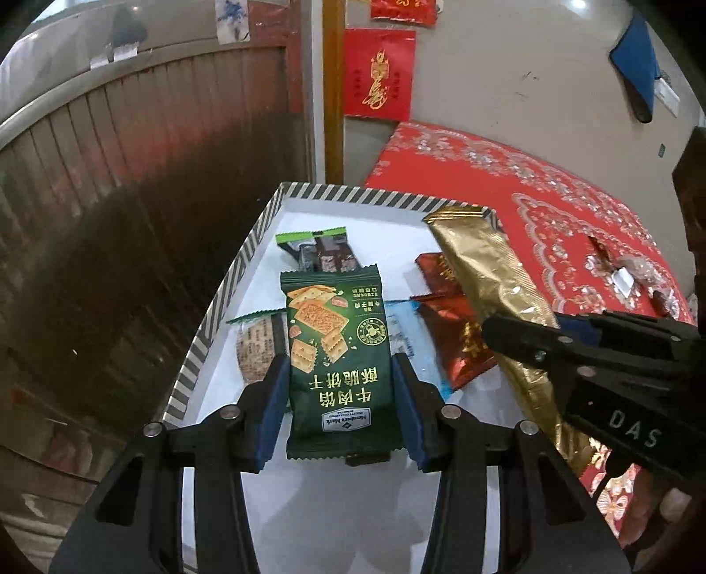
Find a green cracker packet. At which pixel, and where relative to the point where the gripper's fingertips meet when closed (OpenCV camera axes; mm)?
(337, 349), offset (-1, -8, -9)

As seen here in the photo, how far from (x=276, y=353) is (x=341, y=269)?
0.245 feet

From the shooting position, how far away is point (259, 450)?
0.066 metres

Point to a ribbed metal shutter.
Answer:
[132, 198]

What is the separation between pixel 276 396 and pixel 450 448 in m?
0.063

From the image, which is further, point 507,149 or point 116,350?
point 507,149

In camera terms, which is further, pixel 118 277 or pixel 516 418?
pixel 118 277

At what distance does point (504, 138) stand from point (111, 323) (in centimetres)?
88.6

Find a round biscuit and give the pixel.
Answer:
(255, 349)

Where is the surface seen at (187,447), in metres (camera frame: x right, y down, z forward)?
(-0.046, 0.047, 0.062)

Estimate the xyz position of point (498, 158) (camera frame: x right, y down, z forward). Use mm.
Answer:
(345, -285, 467)

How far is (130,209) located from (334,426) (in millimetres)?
297

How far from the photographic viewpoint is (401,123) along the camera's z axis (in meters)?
0.560

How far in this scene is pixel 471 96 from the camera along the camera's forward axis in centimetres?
49.9

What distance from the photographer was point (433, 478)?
12.7 cm

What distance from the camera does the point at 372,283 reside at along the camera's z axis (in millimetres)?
141

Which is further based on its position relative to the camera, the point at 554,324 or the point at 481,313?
the point at 481,313

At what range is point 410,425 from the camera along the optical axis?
0.081m

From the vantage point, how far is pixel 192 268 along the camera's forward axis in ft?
1.177

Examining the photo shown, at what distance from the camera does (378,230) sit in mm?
268
